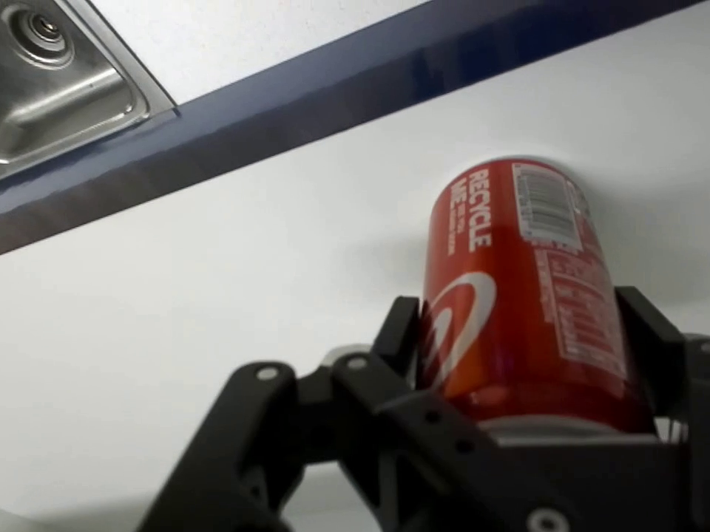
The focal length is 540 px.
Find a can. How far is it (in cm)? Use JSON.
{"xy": [523, 295], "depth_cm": 13.3}
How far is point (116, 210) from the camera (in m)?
0.197
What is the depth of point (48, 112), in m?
1.001
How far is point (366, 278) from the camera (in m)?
0.220
